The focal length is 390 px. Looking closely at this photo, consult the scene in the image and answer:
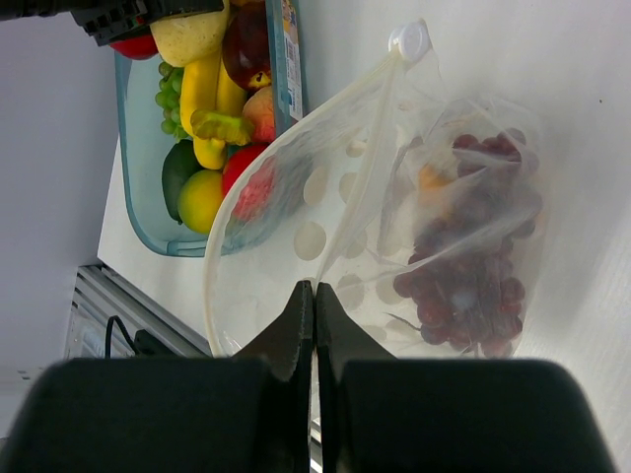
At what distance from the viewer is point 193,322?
0.529 m

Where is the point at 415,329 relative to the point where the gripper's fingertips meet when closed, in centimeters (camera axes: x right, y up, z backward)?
(7.9, -5.2, -16.2)

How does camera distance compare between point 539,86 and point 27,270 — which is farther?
point 27,270

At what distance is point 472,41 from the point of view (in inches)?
12.94

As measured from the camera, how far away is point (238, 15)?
1.242 ft

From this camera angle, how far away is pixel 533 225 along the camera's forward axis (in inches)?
11.98

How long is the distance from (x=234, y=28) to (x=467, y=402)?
42.2cm

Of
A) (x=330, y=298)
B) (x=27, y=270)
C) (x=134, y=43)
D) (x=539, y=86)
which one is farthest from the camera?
(x=27, y=270)

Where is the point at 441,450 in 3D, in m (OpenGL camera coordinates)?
(0.009, -0.016, -0.030)

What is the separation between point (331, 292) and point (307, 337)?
0.040 m

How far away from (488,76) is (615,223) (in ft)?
0.500

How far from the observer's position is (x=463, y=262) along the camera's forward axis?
30.9 cm

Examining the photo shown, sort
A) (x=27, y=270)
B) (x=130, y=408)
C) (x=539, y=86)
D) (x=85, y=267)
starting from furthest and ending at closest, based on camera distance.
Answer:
(x=85, y=267)
(x=27, y=270)
(x=539, y=86)
(x=130, y=408)

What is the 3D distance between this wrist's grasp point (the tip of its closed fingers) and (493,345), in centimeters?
21.7

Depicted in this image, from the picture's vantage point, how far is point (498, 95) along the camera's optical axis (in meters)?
0.319

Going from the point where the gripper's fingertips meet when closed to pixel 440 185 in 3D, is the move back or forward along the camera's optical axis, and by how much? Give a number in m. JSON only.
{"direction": "forward", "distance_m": 0.177}

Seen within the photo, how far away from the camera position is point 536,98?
30.4 centimetres

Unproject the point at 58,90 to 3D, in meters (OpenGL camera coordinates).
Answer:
(-0.388, 0.224, -0.568)

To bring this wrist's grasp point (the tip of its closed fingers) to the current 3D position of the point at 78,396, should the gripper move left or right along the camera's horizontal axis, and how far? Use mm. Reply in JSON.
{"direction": "left", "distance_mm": 19}

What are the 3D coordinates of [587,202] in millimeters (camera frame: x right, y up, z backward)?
(202, 29, -288)

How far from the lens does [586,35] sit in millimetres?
286

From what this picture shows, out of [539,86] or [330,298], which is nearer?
[330,298]

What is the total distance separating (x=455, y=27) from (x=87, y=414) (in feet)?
1.283

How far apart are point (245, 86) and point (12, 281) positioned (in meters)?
0.522

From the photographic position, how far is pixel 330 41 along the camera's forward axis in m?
0.405

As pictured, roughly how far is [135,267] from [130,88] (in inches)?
10.52

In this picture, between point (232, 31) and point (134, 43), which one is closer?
point (232, 31)
